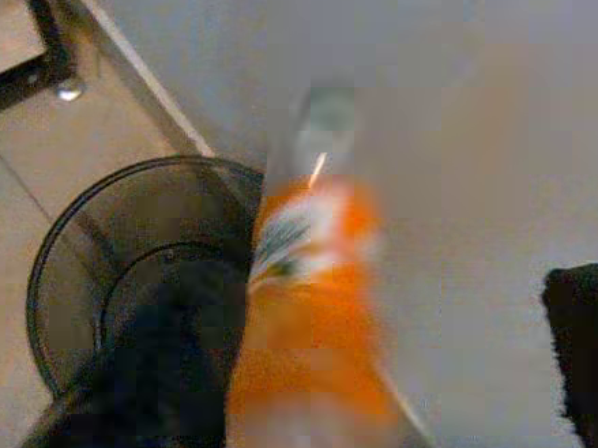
Between the point at (564, 350) and the point at (183, 136), which is at greater depth? Return JSON. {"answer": "point at (183, 136)"}
Please tell me the depth of the point at (594, 334) as seen from the camera. Report lengths in centimeters. Return JSON. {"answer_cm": 8.0}
Give the depth of the point at (586, 418) relative to the camera. Report lengths in centimeters. Return JSON. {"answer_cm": 7.9}
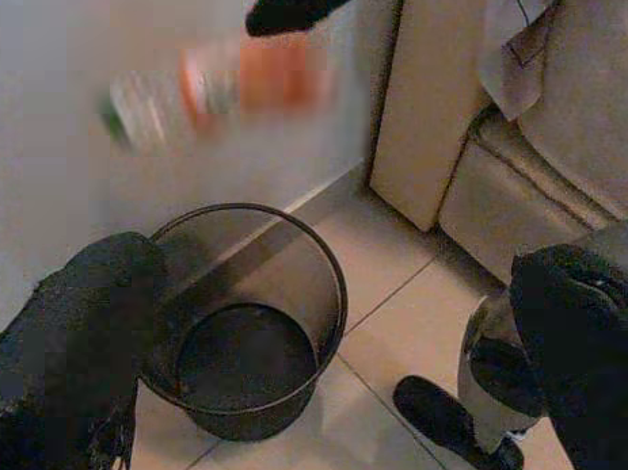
Between the point at (52, 153) and the point at (370, 362), which is at greater depth? Return JSON. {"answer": "point at (370, 362)"}
Please tell me the depth of the point at (122, 321) as seen from the camera. Report lengths in centimeters. Return JSON. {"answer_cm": 8.0}
Give the depth of the point at (537, 100) relative to the camera. Report lengths in centimeters. Return JSON. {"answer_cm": 64.0}
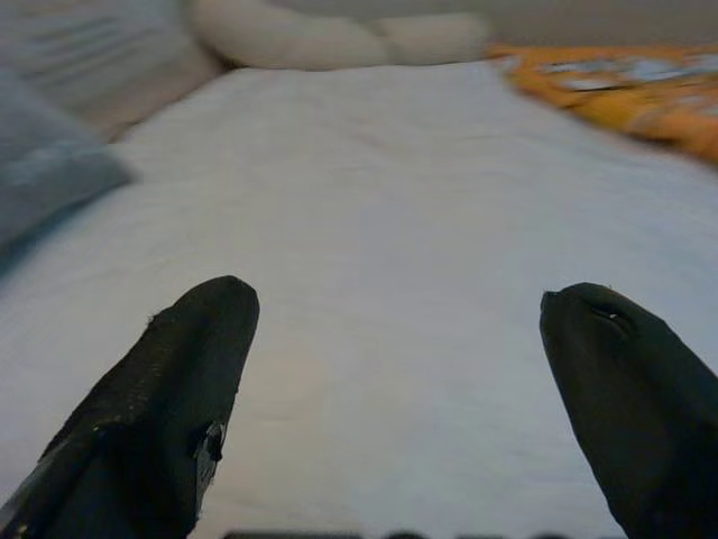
Between the point at (661, 246) and the point at (650, 376), which is at greater depth? Return JSON. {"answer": "point at (661, 246)"}
Please tell me the depth of the point at (366, 357) as seen from the camera. Report lengths in centimeters. Return JSON. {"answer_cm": 34.8}
Give the depth of the point at (42, 354) relative to the camera. Report lengths in centimeters. Return JSON. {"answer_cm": 36.9}
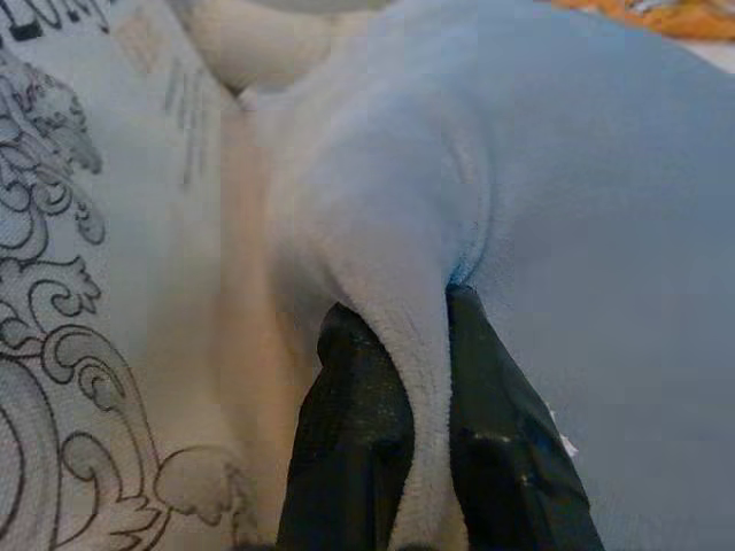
Between the point at (693, 163) and the point at (432, 475), which is at greater depth? Return JSON. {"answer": "point at (693, 163)"}
Please tell me the depth of the point at (417, 483) as seen from the camera. Report lengths in centimeters. Return JSON. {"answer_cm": 6.2}
Give the depth of the point at (467, 307) relative to the camera. Report lengths in centimeters. Return JSON. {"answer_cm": 7.4}
